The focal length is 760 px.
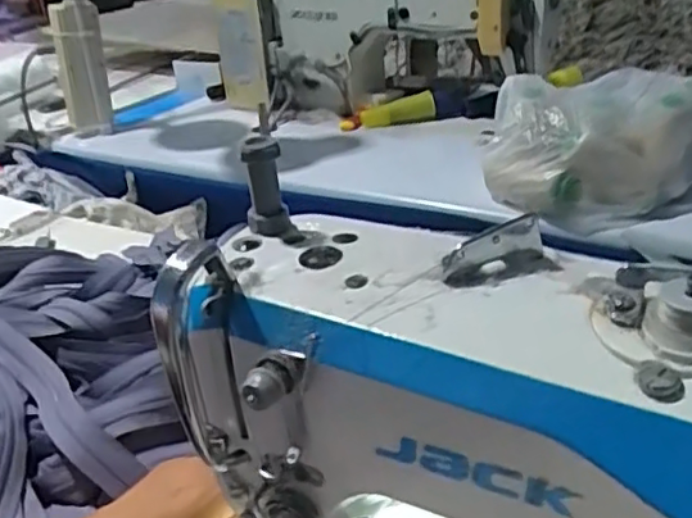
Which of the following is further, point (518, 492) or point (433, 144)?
point (433, 144)

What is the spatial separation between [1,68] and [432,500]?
4.091ft

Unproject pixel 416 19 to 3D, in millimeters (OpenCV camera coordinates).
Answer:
(110, -370, 1178)

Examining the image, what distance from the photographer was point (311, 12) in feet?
4.076

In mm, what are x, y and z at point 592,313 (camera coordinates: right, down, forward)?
(82, 18, 246)

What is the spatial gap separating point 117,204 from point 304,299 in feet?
2.577

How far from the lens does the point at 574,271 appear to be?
0.272 metres

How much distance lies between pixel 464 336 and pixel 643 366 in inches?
2.37

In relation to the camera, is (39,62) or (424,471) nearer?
(424,471)

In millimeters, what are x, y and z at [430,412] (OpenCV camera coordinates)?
(28, 51, 250)

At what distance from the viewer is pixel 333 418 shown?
27.9 cm

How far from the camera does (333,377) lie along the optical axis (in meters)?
0.266

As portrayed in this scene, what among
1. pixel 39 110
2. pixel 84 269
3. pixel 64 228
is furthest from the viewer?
pixel 39 110

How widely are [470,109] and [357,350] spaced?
1034mm

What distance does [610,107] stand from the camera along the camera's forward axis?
2.705 ft

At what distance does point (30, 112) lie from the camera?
126.2cm

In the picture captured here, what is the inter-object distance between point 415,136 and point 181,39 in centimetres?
65.3

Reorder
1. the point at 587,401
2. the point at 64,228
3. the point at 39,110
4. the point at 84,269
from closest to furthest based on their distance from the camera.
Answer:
the point at 587,401 < the point at 84,269 < the point at 64,228 < the point at 39,110

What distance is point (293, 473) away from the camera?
31.1 centimetres

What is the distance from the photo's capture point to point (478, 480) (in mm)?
254

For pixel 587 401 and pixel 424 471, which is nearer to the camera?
pixel 587 401

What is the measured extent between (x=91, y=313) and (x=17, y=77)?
80.2cm

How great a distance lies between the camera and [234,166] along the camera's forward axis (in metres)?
1.085
